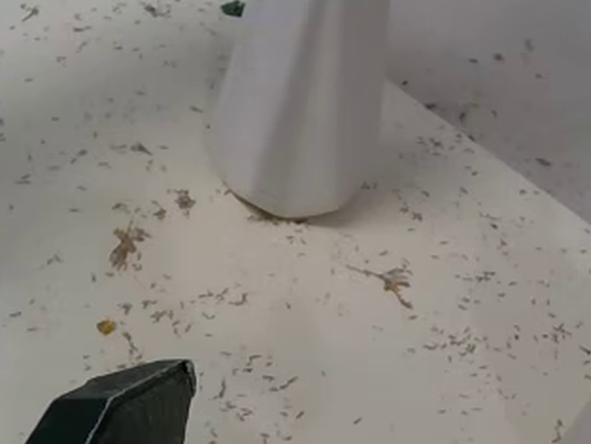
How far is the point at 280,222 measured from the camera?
345mm

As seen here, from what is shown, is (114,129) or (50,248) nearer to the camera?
(50,248)

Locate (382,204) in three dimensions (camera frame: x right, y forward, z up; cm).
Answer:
(4.3, 36.9, 0.8)

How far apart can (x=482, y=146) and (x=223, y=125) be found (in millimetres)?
161

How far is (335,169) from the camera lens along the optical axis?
1.078ft

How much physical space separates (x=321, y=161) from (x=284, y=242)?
0.132 ft

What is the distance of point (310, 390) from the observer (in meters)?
0.277

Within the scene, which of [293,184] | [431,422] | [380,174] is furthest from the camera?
[380,174]

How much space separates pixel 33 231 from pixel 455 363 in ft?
0.592

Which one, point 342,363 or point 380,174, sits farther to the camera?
point 380,174

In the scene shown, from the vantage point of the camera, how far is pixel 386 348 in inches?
11.77

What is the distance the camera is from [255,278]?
1.037ft

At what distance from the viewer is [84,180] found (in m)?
0.343

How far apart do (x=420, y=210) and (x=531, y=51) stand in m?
0.214

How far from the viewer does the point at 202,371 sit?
0.903 feet

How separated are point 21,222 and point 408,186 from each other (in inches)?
7.24

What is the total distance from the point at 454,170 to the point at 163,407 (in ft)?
1.075

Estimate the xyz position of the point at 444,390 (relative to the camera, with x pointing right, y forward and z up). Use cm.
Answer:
(5.9, 28.7, -6.6)

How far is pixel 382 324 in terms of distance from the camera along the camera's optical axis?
309mm

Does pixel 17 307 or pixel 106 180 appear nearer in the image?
pixel 17 307

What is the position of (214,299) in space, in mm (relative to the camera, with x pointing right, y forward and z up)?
(-32, 303, -31)

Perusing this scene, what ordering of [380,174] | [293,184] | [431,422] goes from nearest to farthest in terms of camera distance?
[431,422], [293,184], [380,174]

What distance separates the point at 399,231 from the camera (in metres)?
0.356
